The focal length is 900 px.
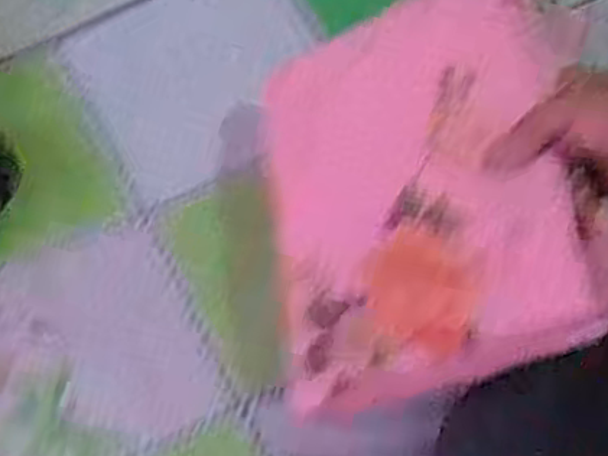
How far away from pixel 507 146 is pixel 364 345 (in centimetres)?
16.1

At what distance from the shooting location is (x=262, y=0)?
0.80 m

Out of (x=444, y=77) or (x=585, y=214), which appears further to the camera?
(x=444, y=77)

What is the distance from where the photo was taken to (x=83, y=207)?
739 mm

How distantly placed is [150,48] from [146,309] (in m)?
0.22

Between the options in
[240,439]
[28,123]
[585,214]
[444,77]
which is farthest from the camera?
[28,123]

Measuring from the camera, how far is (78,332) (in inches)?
28.17

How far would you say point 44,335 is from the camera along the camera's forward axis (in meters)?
0.72

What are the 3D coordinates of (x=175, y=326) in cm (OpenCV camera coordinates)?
(-9.9, 7.7, 71.0)

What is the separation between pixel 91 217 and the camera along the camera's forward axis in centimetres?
73.7

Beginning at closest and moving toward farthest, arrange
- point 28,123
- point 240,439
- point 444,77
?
1. point 444,77
2. point 240,439
3. point 28,123

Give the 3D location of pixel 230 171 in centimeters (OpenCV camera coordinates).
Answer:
(-6.0, -4.6, 74.5)

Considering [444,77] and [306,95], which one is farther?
[306,95]

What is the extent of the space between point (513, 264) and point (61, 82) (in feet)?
1.37

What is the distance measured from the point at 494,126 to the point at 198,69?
300mm

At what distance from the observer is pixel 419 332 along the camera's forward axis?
0.58 m

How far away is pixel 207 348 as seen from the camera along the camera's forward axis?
2.296ft

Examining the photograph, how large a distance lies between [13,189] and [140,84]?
0.13 meters

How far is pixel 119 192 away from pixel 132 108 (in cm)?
7.2

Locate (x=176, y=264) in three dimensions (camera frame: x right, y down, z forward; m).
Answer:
(-0.100, 0.029, 0.725)

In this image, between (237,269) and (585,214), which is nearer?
(585,214)

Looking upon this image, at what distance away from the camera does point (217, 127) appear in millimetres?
759

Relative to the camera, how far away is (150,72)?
2.529 feet
